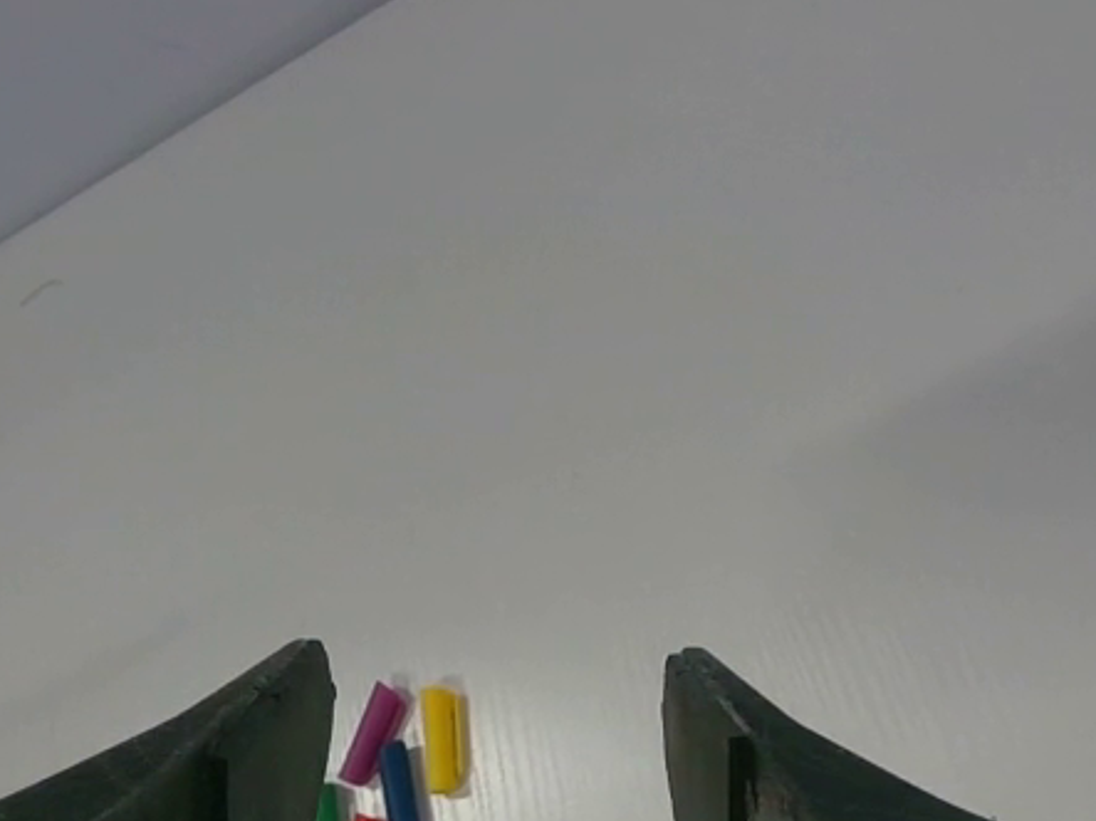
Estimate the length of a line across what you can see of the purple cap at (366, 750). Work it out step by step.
Actual size ≈ 4.1 cm
Opposite edges: (353, 785), (392, 689)
Size in the image = √((392 − 353)² + (785 − 689)²) = 104 px
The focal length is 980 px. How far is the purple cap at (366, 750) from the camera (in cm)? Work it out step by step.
Distance from the camera = focal length × actual size ÷ size in the image = 980 × 4.1 ÷ 104 = 38.6 cm
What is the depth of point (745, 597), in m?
0.35
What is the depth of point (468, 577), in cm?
40.6
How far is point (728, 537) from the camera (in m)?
0.36
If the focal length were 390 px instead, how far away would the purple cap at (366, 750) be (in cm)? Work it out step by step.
Distance from the camera = focal length × actual size ÷ size in the image = 390 × 4.1 ÷ 104 = 15.4 cm
